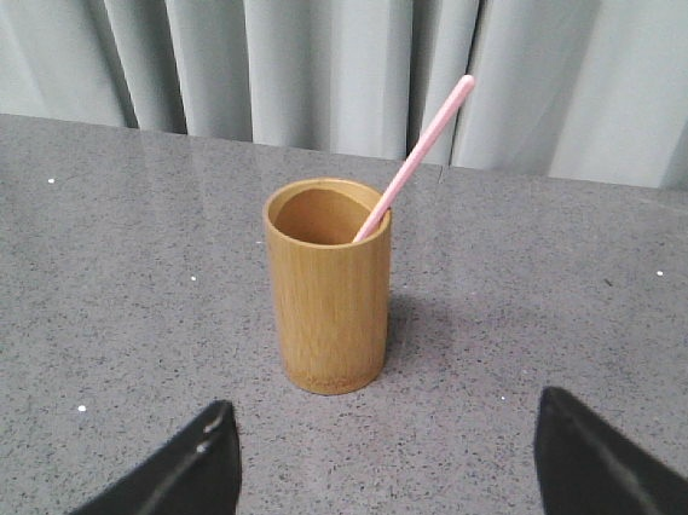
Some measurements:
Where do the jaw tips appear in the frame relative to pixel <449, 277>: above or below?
Below.

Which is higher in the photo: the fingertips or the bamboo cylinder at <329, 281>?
The bamboo cylinder at <329, 281>.

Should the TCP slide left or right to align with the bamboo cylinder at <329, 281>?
Left.

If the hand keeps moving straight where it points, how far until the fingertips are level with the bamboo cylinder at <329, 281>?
22.6 centimetres.

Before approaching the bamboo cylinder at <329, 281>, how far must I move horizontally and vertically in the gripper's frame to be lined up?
3.6 centimetres left / 5.4 centimetres down.

